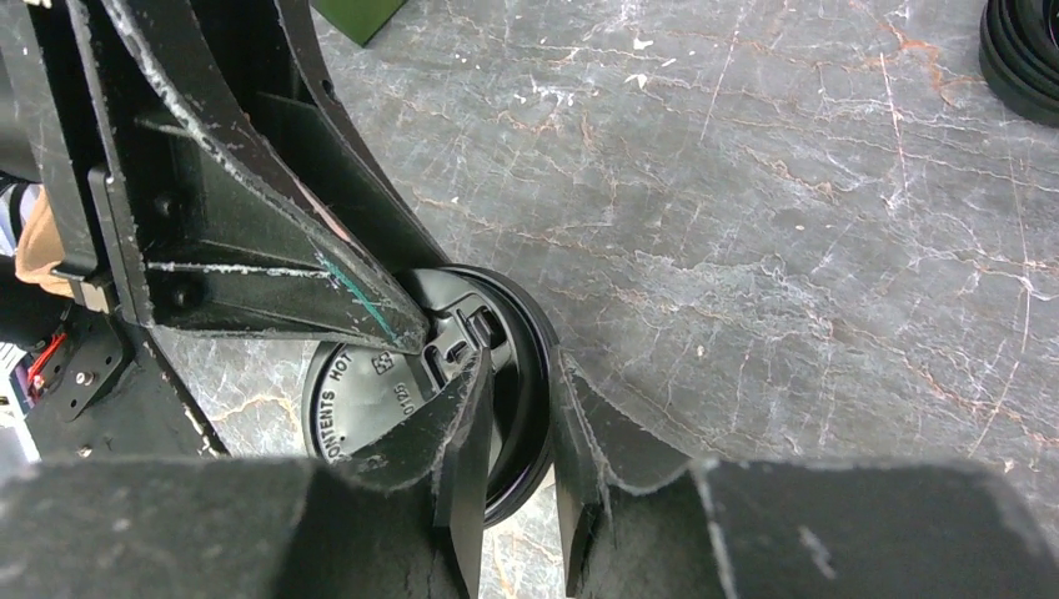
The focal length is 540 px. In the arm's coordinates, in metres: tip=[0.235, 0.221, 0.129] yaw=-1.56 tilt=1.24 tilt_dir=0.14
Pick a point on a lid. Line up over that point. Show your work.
Lid: pixel (364, 399)
Where the gripper would land: (526, 364)
Offset right in the picture ~ -0.057 m
Offset up in the picture ~ -0.006 m
Picture right, in the arm's axes = (cos(yaw), sin(yaw)) = (cos(-1.56), sin(-1.56)) = (0.011, -1.000)
Picture up, in the arm's axes = (-sin(yaw), cos(yaw)) = (1.000, 0.011)
Move = offset right * picture right + offset up * picture up = -0.057 * (0.011, -1.000) + (-0.006) * (1.000, 0.011) = (-0.007, 0.057) m
Goal = tip + move = (0.235, 0.221) + (-0.007, 0.057) = (0.228, 0.278) m
Length of the move = sqrt((-0.007)**2 + 0.057**2) = 0.057 m
Lined up before the move (within 0.02 m)? 0.057 >= 0.02, so no
